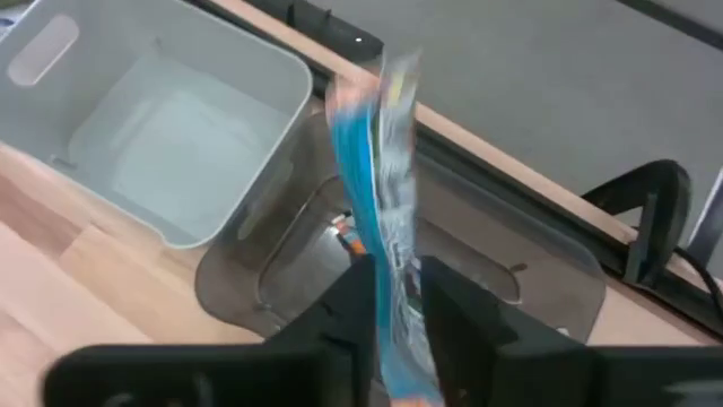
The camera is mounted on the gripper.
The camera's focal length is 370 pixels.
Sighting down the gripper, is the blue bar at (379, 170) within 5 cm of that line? yes
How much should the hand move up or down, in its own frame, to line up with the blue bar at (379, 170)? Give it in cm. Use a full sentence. In the gripper's own frame, the vertical correction needed to align with the blue bar at (379, 170) is 2.6 cm up.
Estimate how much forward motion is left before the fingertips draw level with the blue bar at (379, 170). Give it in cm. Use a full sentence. The approach-axis offset between the TCP and the blue bar at (379, 170) is 1.5 cm.
